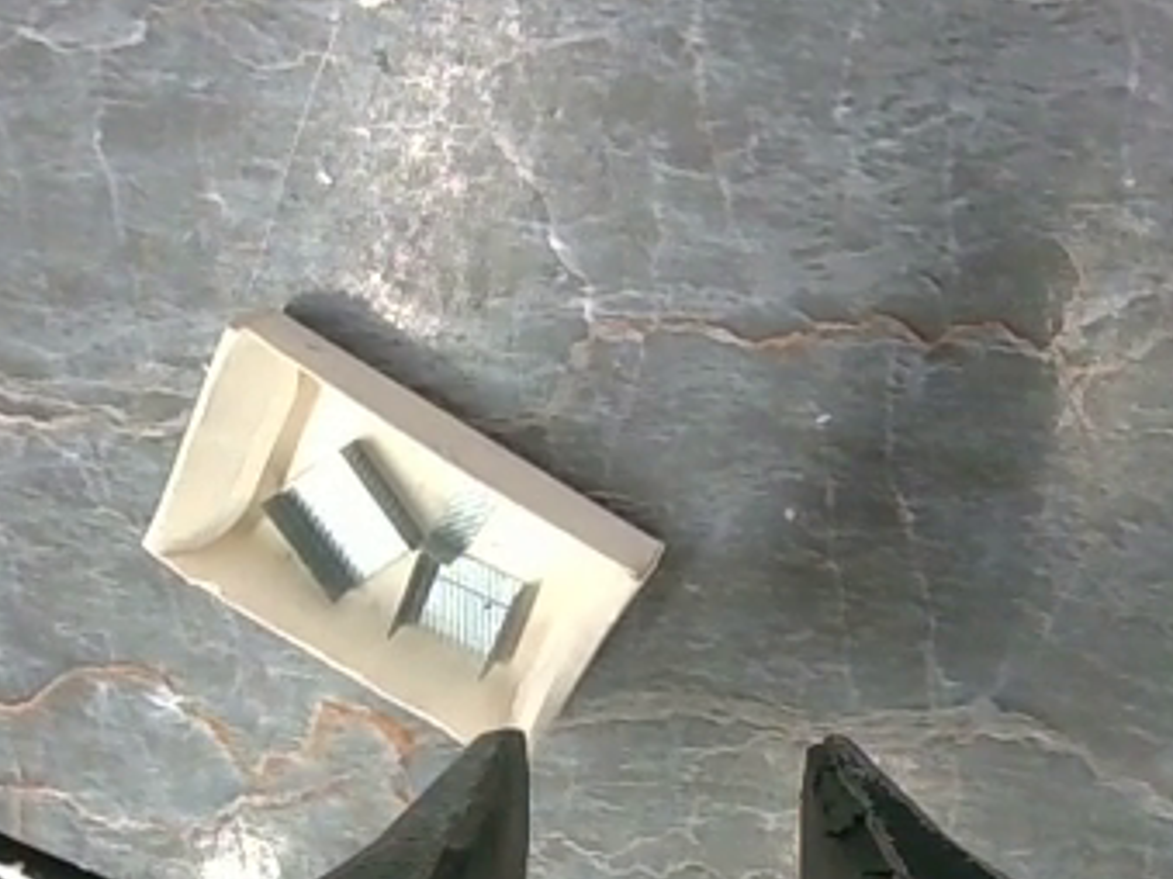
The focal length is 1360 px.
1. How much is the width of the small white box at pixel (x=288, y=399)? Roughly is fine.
0.03 metres.
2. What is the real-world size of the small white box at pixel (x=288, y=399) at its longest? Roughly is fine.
0.05 metres.
